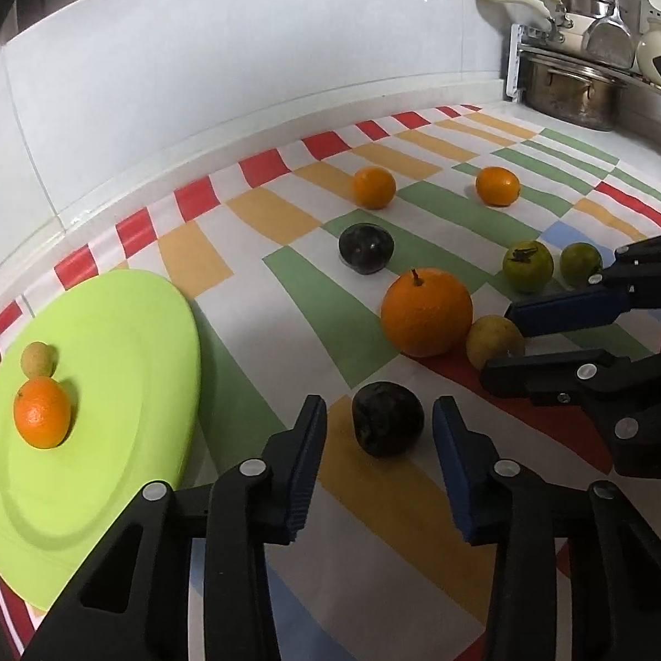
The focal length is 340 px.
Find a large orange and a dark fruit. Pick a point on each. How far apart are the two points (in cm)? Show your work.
Large orange: pixel (427, 305), depth ≈ 13.3 cm
Dark fruit: pixel (387, 412), depth ≈ 11.3 cm
Gap across the image ≈ 4.1 cm
Depth gap = 13.3 - 11.3 = 2.0 cm
Straight-line distance = √(gap across the image² + depth gap²) = √(4.1² + 2.0²) = 4.6 cm
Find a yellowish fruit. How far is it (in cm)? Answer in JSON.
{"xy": [494, 335], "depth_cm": 13.2}
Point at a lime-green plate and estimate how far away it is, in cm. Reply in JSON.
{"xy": [123, 338], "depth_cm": 15.8}
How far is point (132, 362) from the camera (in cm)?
14.8
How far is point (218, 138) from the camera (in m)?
0.270
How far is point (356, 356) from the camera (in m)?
0.156
